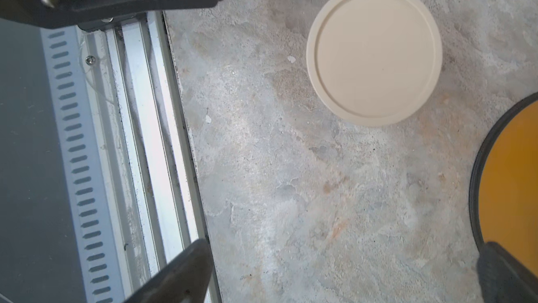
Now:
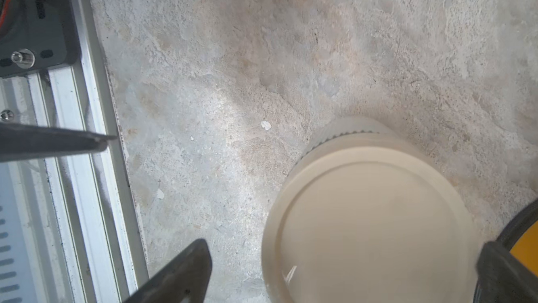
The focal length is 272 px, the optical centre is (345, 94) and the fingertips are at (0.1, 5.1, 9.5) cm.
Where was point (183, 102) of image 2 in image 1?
[225, 45]
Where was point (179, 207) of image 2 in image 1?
[223, 129]
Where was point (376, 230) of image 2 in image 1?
[379, 40]
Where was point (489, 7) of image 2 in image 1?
out of view
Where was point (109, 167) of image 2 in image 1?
[167, 99]
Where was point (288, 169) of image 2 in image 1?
[309, 85]
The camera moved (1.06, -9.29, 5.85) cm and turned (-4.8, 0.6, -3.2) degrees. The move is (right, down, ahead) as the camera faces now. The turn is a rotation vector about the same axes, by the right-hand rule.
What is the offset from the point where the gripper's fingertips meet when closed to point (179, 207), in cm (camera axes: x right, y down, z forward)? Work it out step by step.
In image 1: (223, 129)
Lens distortion: small
Corrected for the turn = (223, 129) rotated by (4.8, -0.6, 3.2) degrees = (219, 99)
Parallax in y = 99 - 207 = -108 px
Pixels from centre = 99 - 94 = 5 px
Depth = (focal length * move down - pixels from centre * move ahead) / parallax = (272 * (-9.29) - 5 * 5.85) / (-108) = (-2526.88 - 29.25) / (-108) = -2556.13 / (-108) = 23.7 cm
Right of the camera ≈ -14.5 cm
Down from the camera ≈ 9.1 cm
Offset = (right, down, depth) - fingertips = (-14.5, 9.1, 23.7) - (0.1, 5.1, 9.5) = (-14.6, 4.0, 14.2) cm
Would closing now pinch that exact spot? no
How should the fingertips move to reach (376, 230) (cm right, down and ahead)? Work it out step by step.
In image 1: (379, 40)
Lens distortion: small
Corrected for the turn = (379, 40) rotated by (4.8, -0.6, 3.2) degrees = (380, 18)
Parallax in y = 18 - 230 = -212 px
Pixels from centre = 18 - 94 = -76 px
Depth = (focal length * move down - pixels from centre * move ahead) / parallax = (272 * (-9.29) - (-76) * 5.85) / (-212) = (-2526.88 - (-444.6)) / (-212) = -2082.28 / (-212) = 9.8 cm
Right of the camera ≈ 1.1 cm
Down from the camera ≈ 4.5 cm
Offset = (right, down, depth) - fingertips = (1.1, 4.5, 9.8) - (0.1, 5.1, 9.5) = (1.0, -0.6, 0.3) cm
Would closing now pinch that exact spot? yes
